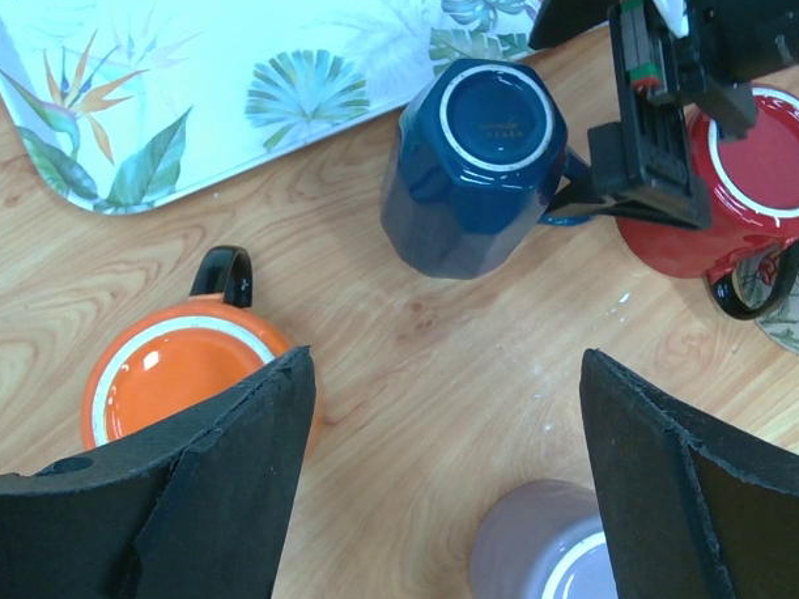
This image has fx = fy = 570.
Q1. Suppose someone exchanges the positions of the red mug near (769, 171) and the handle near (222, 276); where would the red mug near (769, 171) sit relative to the handle in the photo, right or left?
A1. left

Q2. If you convert top-origin pixel y to y-up coordinates using y' = height - y, which has the larger y', the blue mug near (480, 161) or the handle?
A2. the blue mug

Q3. Starting from the middle of the photo, should the arm slide right or left to avoid the red mug near (769, 171)?
A3. left

Q4. For an observer opposite the camera and looking at it, does the blue mug near (480, 161) appear to the left of the orange mug near (199, 344)?
A4. yes

Q5. To slide the blue mug near (480, 161) toward the handle, which way do I push it, left or right, from the camera's view?
A5. left

